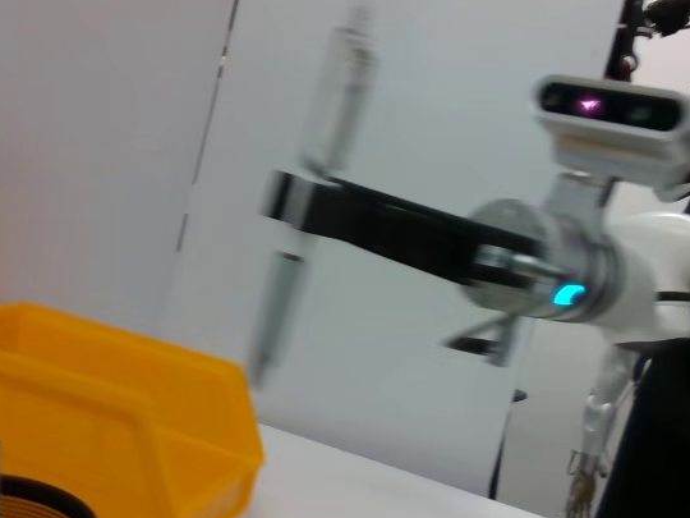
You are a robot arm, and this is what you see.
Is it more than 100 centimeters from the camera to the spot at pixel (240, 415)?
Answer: no
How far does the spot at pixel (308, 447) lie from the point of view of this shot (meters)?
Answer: About 0.791 meters from the camera.
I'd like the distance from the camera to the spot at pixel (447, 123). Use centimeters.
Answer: Approximately 81.3 centimeters.
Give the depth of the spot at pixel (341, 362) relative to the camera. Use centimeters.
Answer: Maybe 83.4 centimeters.
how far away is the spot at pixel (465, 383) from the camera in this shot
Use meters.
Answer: 0.816 meters, roughly.
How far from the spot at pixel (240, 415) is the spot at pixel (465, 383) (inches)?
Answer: Roughly 13.3 inches.
